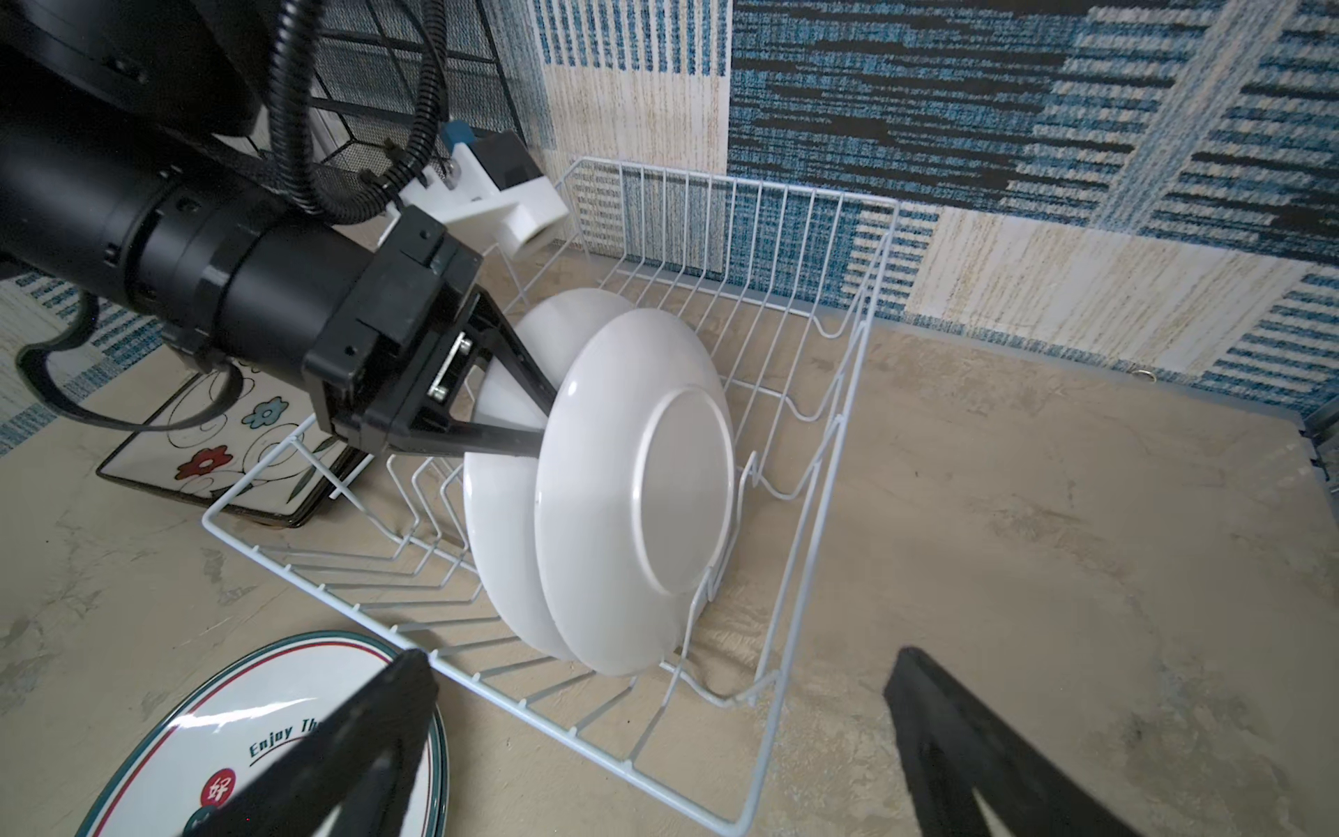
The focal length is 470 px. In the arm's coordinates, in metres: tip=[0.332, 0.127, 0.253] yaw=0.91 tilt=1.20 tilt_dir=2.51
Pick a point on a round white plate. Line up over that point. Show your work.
Round white plate: at (634, 480)
Going straight down, the gripper lands at: (688, 799)
Error right in the picture ~ -0.018 m
Error up in the picture ~ 0.108 m
Picture right, in the arm's axes = (cos(yaw), sin(yaw)) = (cos(0.91), sin(0.91)) = (0.614, 0.790)
Picture up, in the arm's axes = (-sin(yaw), cos(yaw)) = (-0.790, 0.614)
Move = error right * picture right + error up * picture up = -0.018 * (0.614, 0.790) + 0.108 * (-0.790, 0.614) = (-0.096, 0.052) m
New position = tip + move = (0.332, 0.127) + (-0.096, 0.052) = (0.236, 0.179) m
Length of the move = sqrt((-0.096)**2 + 0.052**2) = 0.109 m
Lined up before the move (within 0.02 m)? 0.109 >= 0.02, so no
